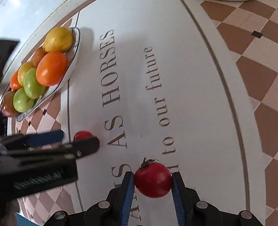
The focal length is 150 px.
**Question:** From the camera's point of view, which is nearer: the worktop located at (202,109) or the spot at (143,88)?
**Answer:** worktop located at (202,109)

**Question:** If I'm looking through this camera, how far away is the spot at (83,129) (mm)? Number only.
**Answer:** 213

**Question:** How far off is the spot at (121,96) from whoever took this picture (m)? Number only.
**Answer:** 0.195

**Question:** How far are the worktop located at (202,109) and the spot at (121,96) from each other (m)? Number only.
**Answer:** 0.100

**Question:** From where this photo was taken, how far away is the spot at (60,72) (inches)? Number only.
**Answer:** 8.9

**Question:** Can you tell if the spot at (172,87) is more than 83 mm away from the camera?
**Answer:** yep

